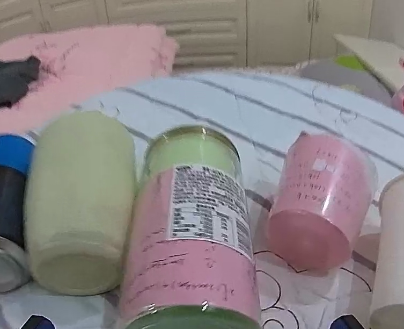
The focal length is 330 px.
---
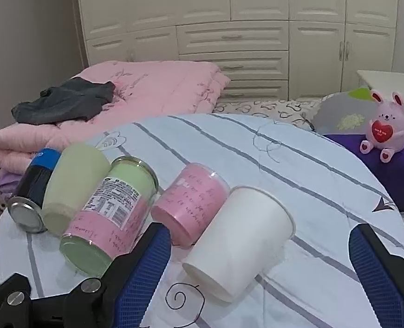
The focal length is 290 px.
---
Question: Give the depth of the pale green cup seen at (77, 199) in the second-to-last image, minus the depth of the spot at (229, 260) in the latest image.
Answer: -3.6 cm.

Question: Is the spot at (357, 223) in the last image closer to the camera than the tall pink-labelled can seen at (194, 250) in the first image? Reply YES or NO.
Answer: NO.

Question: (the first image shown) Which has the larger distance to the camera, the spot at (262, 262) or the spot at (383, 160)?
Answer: The spot at (383, 160).

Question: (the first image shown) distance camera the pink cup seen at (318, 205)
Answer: 17.2 cm.

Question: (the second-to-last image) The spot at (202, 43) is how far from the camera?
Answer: 189.8 cm.

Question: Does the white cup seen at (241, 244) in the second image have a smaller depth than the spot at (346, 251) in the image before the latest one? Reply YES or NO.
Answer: NO.

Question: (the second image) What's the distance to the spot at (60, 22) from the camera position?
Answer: 290.0 cm.

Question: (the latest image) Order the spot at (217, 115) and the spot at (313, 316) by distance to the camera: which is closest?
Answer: The spot at (313, 316).

